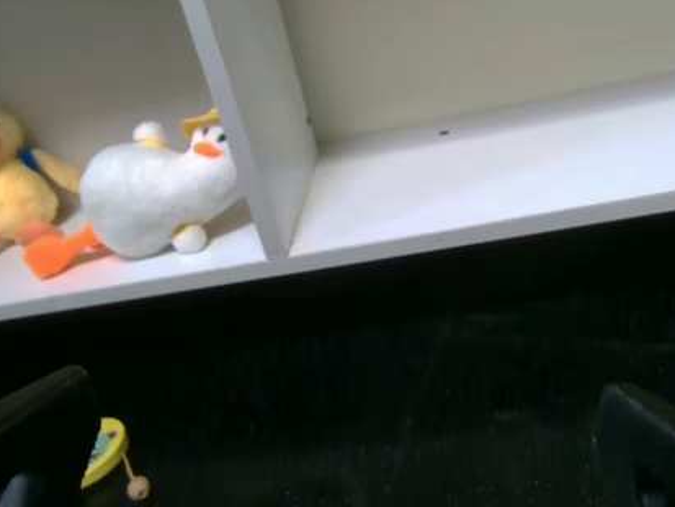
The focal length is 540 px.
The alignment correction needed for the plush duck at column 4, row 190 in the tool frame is 280 millimeters to the left and 106 millimeters down.
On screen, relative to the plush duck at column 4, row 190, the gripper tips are lower.
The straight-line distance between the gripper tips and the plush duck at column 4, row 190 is 425 millimeters.
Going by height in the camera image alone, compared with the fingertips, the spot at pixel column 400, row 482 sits lower.
